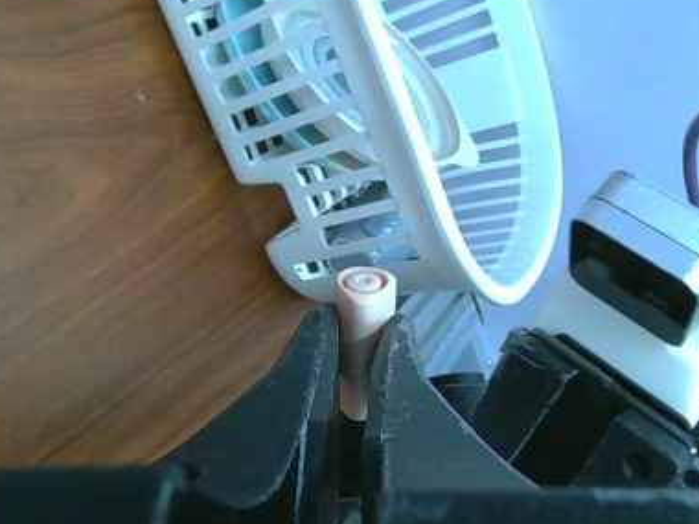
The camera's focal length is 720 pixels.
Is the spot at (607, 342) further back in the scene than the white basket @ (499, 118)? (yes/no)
No
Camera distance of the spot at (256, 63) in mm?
437 mm
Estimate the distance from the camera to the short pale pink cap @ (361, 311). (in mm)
136 mm
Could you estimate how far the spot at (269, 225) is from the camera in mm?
529 mm
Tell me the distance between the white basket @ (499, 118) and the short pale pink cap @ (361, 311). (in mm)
557 mm
